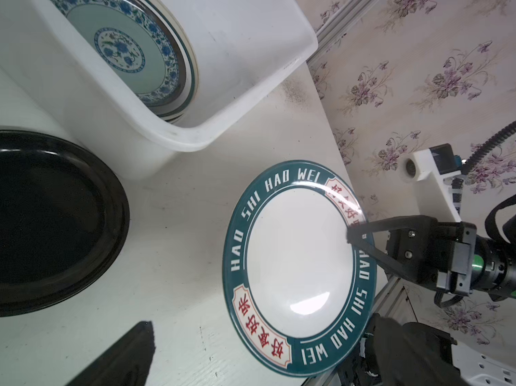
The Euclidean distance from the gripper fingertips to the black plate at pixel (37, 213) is 244mm.
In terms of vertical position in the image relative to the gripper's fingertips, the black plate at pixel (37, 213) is further up.
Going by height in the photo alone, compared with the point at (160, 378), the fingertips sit higher.
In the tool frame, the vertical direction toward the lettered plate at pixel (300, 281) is down.
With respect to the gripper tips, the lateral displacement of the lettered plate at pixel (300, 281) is 35mm right.
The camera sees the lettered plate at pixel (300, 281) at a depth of 230mm.
